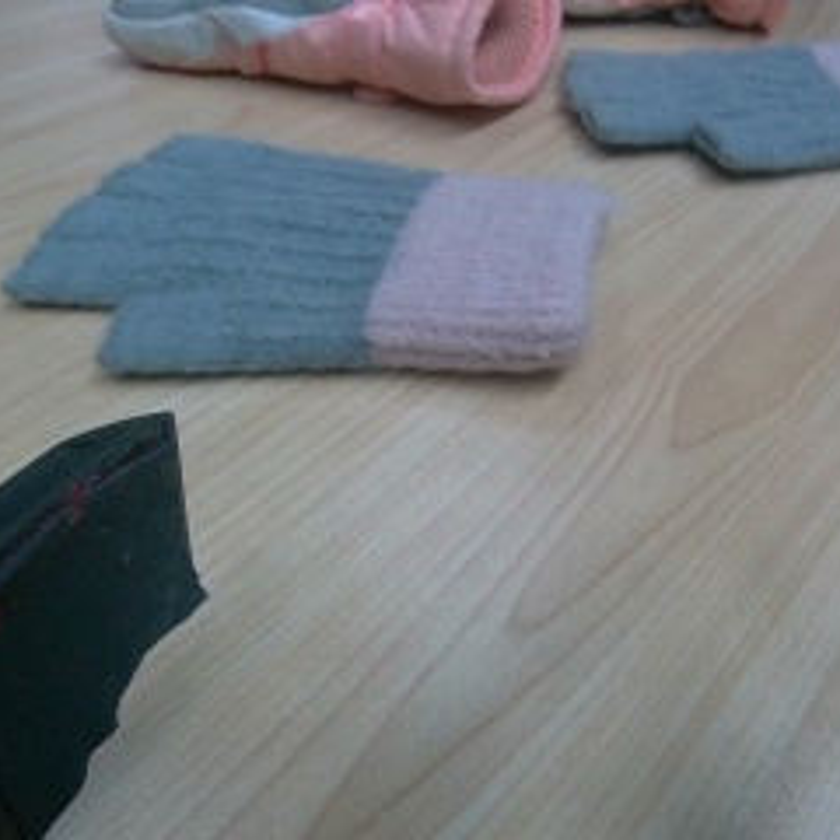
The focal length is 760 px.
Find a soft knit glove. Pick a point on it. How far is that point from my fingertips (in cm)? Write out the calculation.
Where the fingertips would meet: pixel (544, 471), depth ~ 11.4 cm
Soft knit glove: pixel (271, 257), depth ~ 20.9 cm
Ahead = object depth - fingertip depth = 20.9 - 11.4 = 9.5 cm
Right of the fingertips ~ -6.7 cm
Down from the fingertips ~ -5.2 cm
Total distance = sqrt(ahead**2 + right**2 + down**2) = sqrt(9.5**2 + (-6.7)**2 + (-5.2)**2) = 12.7 cm
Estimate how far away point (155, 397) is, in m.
0.179
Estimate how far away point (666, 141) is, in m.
0.271
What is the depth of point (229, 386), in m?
0.182
